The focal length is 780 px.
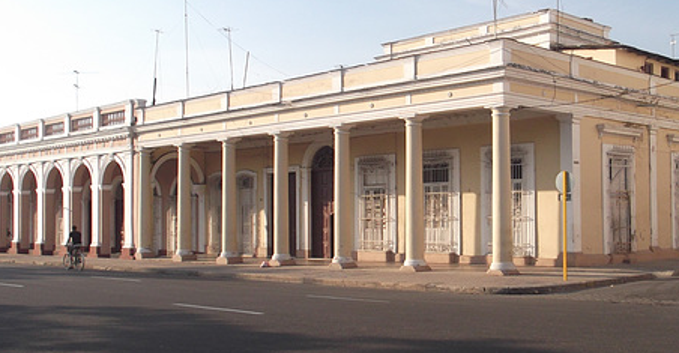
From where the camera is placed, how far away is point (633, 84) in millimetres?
22591

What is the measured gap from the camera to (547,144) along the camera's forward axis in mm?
21432

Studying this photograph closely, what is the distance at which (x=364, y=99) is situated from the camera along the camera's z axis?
73.3 feet

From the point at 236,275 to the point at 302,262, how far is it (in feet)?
14.9

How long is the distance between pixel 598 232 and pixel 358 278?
6885 mm

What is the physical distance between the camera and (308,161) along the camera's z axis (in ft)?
94.2

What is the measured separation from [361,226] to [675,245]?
33.3ft

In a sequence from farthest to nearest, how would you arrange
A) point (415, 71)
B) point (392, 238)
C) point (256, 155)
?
point (256, 155), point (392, 238), point (415, 71)

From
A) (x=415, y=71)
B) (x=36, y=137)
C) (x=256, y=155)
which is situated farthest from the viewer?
(x=36, y=137)

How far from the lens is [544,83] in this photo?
19.7 meters

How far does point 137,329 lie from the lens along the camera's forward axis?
10441 millimetres

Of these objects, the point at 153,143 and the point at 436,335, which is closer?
the point at 436,335

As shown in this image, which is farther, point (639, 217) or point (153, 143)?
point (153, 143)

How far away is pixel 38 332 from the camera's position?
10.4 meters

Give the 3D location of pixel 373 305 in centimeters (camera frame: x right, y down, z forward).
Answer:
(57, 217, 1310)

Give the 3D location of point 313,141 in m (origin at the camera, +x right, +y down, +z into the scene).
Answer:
(-0.95, -1.25, 28.23)

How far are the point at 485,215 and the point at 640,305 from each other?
952 cm

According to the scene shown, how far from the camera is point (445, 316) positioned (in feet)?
37.7

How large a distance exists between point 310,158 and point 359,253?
4.32 metres

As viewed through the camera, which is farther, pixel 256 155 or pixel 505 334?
pixel 256 155

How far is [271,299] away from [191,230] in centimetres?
1864

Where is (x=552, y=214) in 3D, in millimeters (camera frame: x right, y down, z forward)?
(5857, 1036, 21202)

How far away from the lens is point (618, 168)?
22118mm
